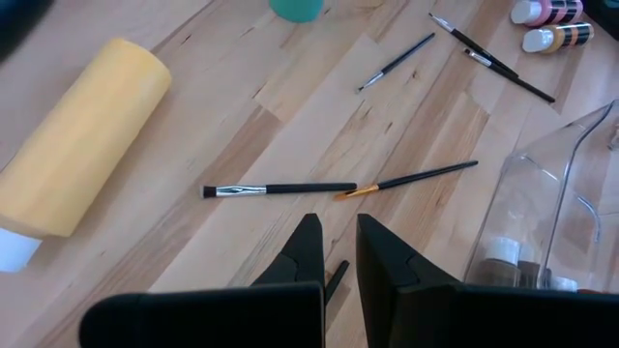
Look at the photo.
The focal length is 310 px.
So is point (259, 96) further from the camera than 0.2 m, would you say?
yep
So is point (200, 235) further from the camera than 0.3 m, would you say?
nope
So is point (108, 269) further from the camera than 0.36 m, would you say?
nope
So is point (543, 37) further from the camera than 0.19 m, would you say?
yep
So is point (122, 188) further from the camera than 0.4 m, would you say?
nope
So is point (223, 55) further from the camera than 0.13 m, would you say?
yep
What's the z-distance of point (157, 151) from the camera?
0.250 m
